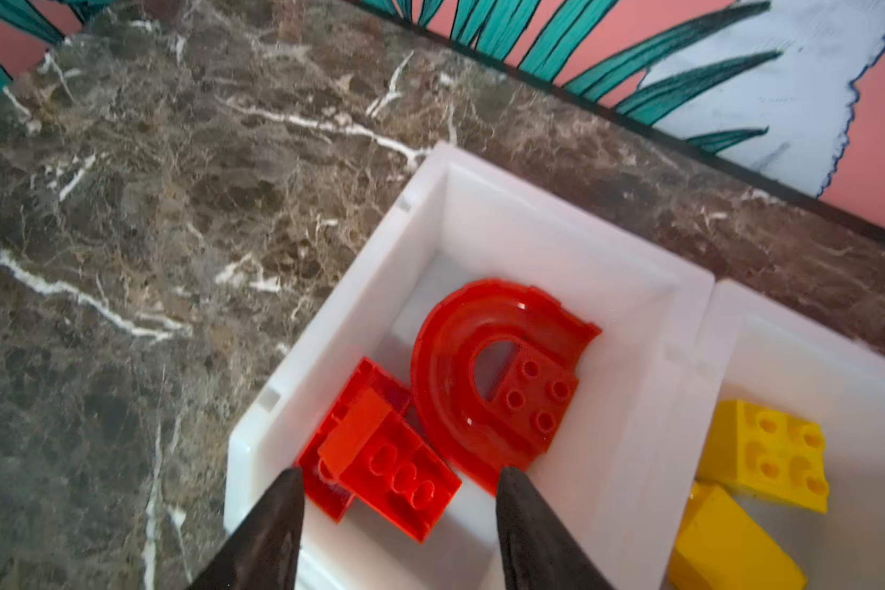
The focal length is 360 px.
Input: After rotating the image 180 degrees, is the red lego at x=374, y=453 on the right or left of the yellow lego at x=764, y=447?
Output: right
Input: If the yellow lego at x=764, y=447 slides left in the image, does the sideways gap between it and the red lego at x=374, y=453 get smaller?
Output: yes
